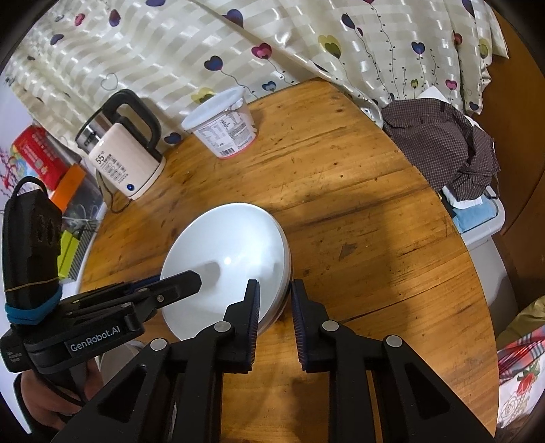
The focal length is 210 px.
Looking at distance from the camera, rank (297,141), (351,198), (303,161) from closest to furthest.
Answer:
(351,198) → (303,161) → (297,141)

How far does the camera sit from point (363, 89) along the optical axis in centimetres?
43.1

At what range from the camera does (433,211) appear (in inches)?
5.88

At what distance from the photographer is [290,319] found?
0.16 metres

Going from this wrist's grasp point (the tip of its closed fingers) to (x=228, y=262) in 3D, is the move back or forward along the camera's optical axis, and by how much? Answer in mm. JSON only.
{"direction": "forward", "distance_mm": 56}

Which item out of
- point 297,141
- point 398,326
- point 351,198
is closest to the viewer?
point 398,326

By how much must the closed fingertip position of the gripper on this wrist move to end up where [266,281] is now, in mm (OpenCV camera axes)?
(-5, 2, 30)

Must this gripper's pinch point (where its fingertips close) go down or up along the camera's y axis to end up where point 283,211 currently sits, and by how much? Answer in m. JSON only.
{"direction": "up", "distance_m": 0.058}

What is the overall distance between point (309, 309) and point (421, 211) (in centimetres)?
14.5

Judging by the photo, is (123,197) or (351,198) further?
(123,197)

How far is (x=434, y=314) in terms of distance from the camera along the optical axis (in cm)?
11.2

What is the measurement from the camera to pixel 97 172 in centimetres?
47.6

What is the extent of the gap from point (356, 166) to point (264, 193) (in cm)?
11.4

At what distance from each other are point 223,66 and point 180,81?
0.397 ft

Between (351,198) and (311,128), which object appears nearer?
(351,198)

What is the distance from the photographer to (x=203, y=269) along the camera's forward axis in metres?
0.18

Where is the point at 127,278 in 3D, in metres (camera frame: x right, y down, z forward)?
(-0.246, 0.079, 0.290)

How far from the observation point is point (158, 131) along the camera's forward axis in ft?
1.28

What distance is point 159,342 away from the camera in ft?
0.21

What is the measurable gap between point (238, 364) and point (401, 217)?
0.17m

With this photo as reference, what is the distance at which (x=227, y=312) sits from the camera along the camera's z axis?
8.9cm

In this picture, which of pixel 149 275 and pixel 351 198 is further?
pixel 149 275

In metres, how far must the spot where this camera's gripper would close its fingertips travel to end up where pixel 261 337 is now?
0.06

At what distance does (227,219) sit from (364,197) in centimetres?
13.0

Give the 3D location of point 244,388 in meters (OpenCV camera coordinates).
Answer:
(-0.024, 0.133, 0.141)

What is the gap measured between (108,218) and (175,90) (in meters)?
0.42

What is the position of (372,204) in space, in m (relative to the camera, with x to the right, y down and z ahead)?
(0.095, -0.025, 0.181)
